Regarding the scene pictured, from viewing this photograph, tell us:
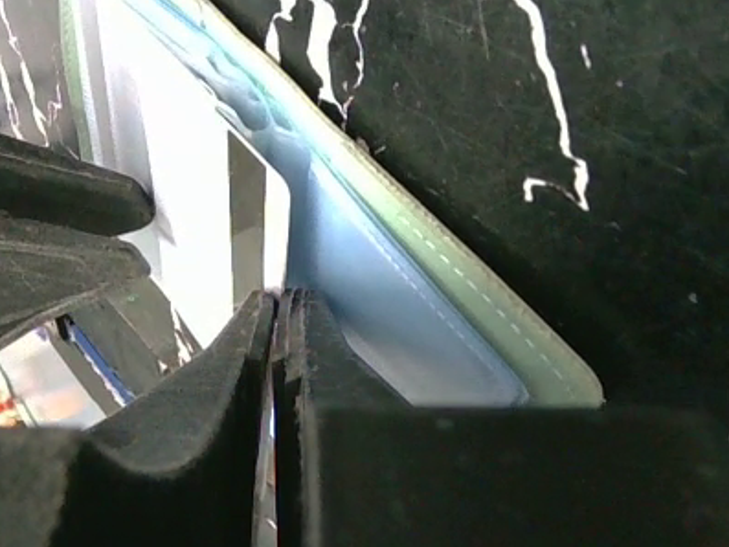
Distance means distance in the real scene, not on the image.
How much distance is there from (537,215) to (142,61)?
0.099 meters

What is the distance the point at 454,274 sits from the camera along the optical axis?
114 mm

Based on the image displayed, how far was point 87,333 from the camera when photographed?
0.372m

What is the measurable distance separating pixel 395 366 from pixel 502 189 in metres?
0.045

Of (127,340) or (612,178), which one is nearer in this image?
(612,178)

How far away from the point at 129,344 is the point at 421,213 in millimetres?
229

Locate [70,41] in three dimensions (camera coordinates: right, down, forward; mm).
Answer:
(-77, -60, 180)

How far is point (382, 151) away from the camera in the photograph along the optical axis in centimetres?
12.1

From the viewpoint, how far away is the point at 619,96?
0.084 meters

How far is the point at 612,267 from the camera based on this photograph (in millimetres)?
96

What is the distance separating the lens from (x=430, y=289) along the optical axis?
0.117m

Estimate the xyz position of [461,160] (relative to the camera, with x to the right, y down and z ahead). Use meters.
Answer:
(0.014, -0.017, 0.108)

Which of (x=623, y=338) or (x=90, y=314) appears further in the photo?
(x=90, y=314)

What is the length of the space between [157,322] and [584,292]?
19.3cm

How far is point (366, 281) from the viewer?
5.15 inches

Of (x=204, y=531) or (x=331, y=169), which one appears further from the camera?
(x=331, y=169)

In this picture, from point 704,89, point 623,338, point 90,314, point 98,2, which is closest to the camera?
point 704,89

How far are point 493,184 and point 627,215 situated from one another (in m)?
0.021

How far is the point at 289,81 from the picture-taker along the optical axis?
0.423 feet

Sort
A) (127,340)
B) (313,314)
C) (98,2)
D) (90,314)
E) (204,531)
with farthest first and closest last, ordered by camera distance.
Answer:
(90,314) > (127,340) > (98,2) > (313,314) > (204,531)

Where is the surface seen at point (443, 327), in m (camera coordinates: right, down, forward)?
(0.013, 0.009, 0.120)

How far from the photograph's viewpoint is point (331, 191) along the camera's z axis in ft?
0.420

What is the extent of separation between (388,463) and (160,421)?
51 millimetres
